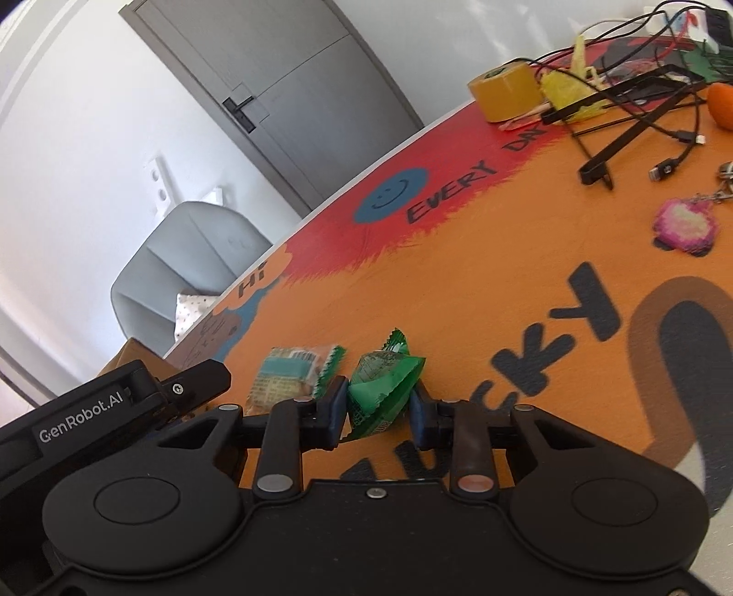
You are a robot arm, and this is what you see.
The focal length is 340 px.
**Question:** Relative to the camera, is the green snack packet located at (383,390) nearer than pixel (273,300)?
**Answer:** Yes

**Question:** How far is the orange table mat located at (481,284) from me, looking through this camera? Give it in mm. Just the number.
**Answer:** 199

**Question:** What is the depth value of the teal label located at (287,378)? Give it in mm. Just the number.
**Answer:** 215

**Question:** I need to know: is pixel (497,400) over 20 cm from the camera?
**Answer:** No

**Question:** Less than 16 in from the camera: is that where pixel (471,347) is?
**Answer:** Yes

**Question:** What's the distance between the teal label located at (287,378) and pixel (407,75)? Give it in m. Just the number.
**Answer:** 1.649

